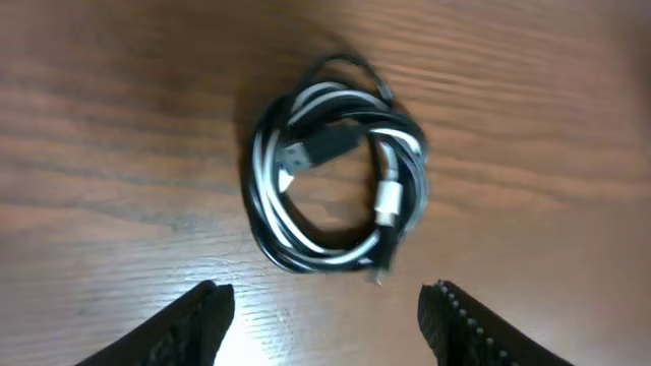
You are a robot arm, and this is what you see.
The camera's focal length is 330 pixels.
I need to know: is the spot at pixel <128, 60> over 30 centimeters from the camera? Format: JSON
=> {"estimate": false}
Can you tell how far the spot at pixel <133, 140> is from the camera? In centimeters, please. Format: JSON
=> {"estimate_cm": 14.9}
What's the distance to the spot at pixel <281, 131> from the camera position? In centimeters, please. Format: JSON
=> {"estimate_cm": 15.5}
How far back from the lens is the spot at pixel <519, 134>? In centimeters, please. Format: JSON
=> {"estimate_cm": 23.6}
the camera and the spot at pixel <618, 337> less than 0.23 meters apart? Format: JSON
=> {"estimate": false}
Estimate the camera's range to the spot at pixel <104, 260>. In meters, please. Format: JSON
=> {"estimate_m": 0.150}
